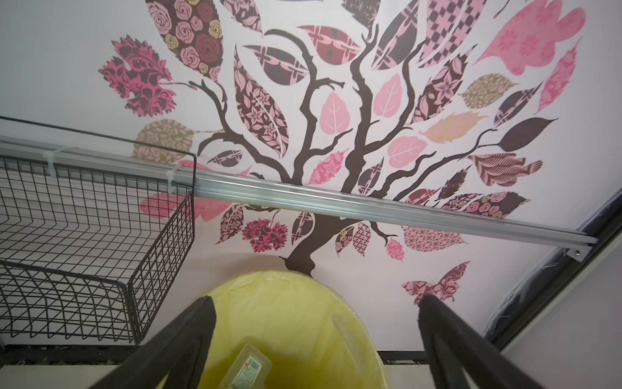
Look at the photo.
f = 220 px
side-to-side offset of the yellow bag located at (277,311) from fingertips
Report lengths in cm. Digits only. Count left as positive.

6.2

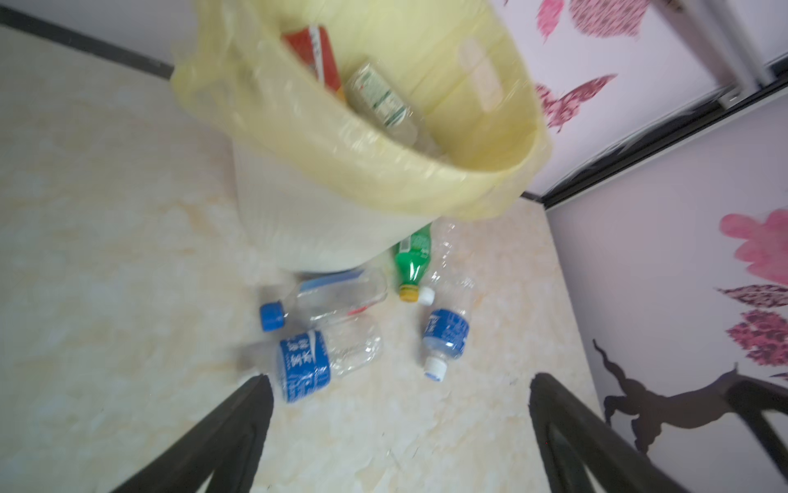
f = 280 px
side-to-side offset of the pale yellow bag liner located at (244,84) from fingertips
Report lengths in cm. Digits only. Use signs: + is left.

7.6

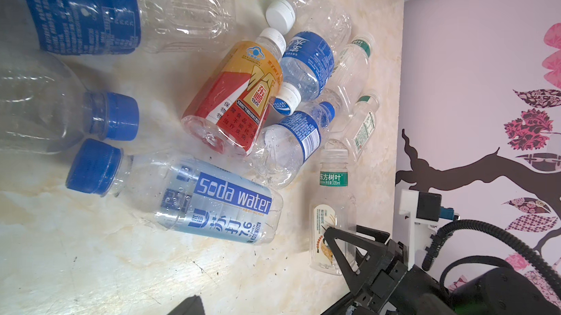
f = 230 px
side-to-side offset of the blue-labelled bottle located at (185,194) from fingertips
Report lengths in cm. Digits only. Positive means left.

9.0

